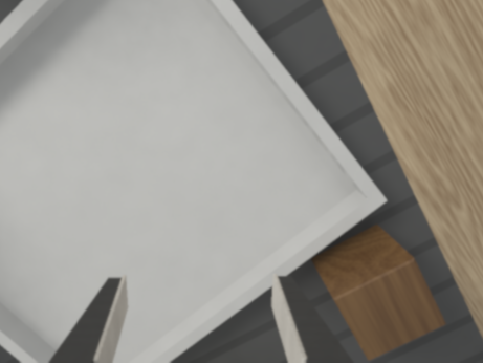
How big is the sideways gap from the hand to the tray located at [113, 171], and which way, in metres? Around 0.045 m to the left.
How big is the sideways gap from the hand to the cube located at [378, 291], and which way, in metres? Around 0.083 m to the right.
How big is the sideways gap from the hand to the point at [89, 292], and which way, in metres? Around 0.063 m to the left.
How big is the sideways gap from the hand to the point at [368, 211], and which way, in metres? Around 0.084 m to the right.
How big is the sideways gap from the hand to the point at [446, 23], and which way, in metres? Around 0.120 m to the right.
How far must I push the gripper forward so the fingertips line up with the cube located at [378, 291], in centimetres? 6.5 cm.
